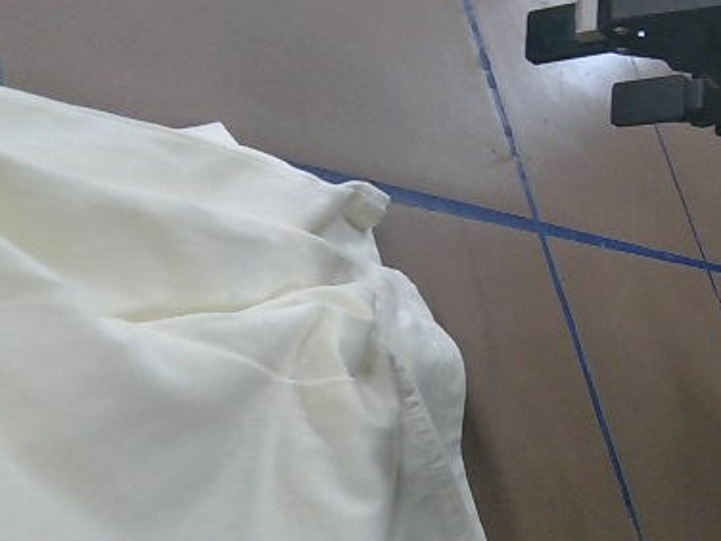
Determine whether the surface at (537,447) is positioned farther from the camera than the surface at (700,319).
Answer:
no
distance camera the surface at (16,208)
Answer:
It's 28.3 centimetres away.
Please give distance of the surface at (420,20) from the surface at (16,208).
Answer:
Just about 36.3 centimetres.
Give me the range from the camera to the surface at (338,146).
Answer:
The surface at (338,146) sits about 45.1 centimetres away.
